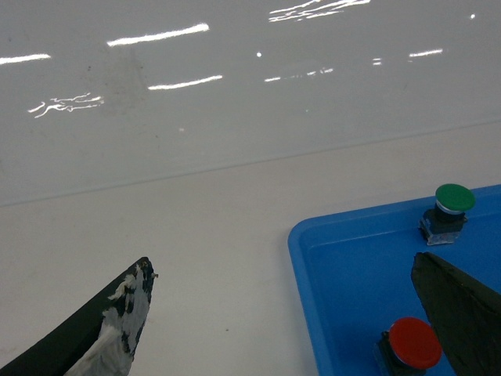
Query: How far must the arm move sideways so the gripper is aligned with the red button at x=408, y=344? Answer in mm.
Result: 107 mm right, more or less.
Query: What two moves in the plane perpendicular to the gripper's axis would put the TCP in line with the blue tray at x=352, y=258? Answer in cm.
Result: Move the gripper 10.6 cm right and 18.8 cm down.
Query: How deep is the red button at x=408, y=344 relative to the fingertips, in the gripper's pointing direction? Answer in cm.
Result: About 7.4 cm, forward only.
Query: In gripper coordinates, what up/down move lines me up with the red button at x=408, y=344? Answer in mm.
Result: The gripper should go 151 mm down.
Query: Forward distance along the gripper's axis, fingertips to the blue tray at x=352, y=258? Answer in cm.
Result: About 21.4 cm along the axis.
